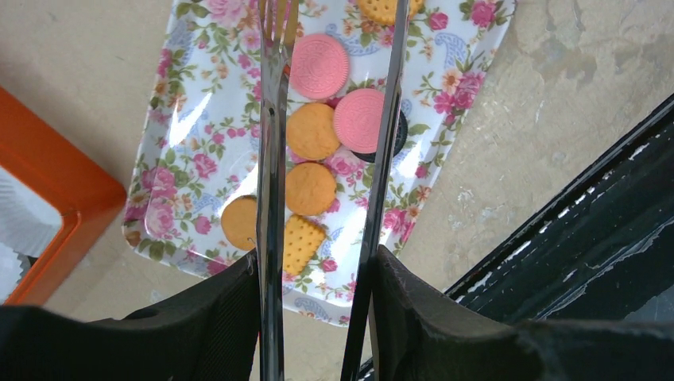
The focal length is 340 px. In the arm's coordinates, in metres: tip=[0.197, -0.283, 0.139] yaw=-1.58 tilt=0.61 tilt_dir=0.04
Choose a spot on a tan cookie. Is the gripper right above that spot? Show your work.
Tan cookie: at (310, 180)
Where the gripper would land: (336, 192)
Offset right in the image ≈ -0.020 m
Offset up in the image ≈ 0.010 m
Image right, in the arm's axes = (cos(yaw), sin(yaw)) = (cos(-1.58), sin(-1.58)) = (-0.009, -1.000)
Image up, in the arm's axes = (-sin(yaw), cos(yaw)) = (1.000, -0.009)
Move = offset right × image right + offset up × image up = -0.020 × (-0.009, -1.000) + 0.010 × (1.000, -0.009) = (0.010, 0.020) m
Target = tip + move = (0.197, -0.283) + (0.010, 0.020) = (0.207, -0.263) m
Distance to move = √(0.010² + 0.020²) = 0.022 m
Lined up (within 0.02 m)? 0.022 ≥ 0.02, so no
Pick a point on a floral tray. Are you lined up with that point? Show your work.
Floral tray: at (195, 171)
Where the gripper would land: (336, 192)
Offset right in the image ≈ -0.112 m
Offset up in the image ≈ 0.014 m
Image right, in the arm's axes = (cos(yaw), sin(yaw)) = (cos(-1.58), sin(-1.58)) = (-0.009, -1.000)
Image up, in the arm's axes = (-sin(yaw), cos(yaw)) = (1.000, -0.009)
Move = offset right × image right + offset up × image up = -0.112 × (-0.009, -1.000) + 0.014 × (1.000, -0.009) = (0.015, 0.112) m
Target = tip + move = (0.197, -0.283) + (0.015, 0.112) = (0.212, -0.171) m
Distance to move = √(0.015² + 0.112²) = 0.113 m
Lined up (within 0.02 m)? 0.113 ≥ 0.02, so no
